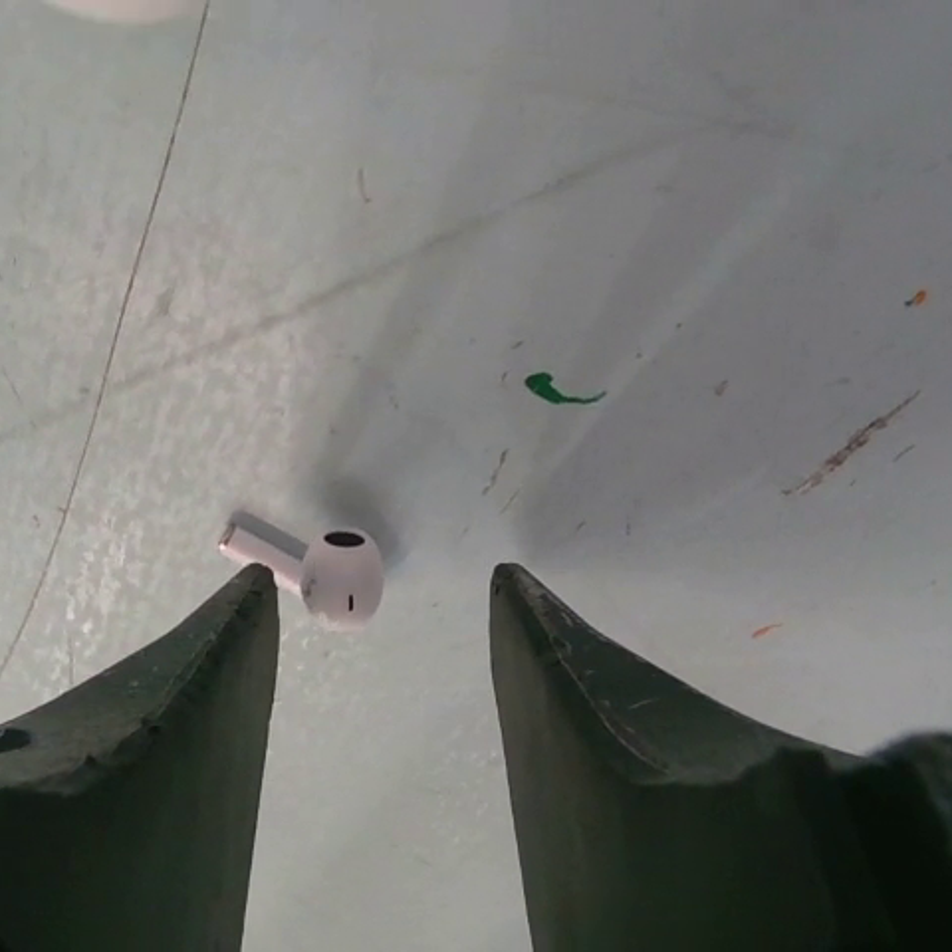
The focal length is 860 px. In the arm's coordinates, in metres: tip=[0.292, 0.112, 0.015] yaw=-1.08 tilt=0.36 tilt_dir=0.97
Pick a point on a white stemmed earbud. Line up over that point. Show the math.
White stemmed earbud: at (330, 564)
Going straight down, the gripper lands at: (384, 563)
Gap right in the image ≈ -0.010 m
Gap up in the image ≈ 0.001 m
Image right, in the arm's axes = (cos(yaw), sin(yaw)) = (cos(-1.08), sin(-1.08)) = (0.471, -0.882)
Image up, in the arm's axes = (-sin(yaw), cos(yaw)) = (0.882, 0.471)
Move = gap right × image right + gap up × image up = -0.010 × (0.471, -0.882) + 0.001 × (0.882, 0.471) = (-0.004, 0.009) m
Goal = tip + move = (0.292, 0.112) + (-0.004, 0.009) = (0.288, 0.121) m
Distance to move = √((-0.004)² + 0.009²) = 0.010 m
Lined up to begin with (within 0.02 m)? 0.010 < 0.02, so yes
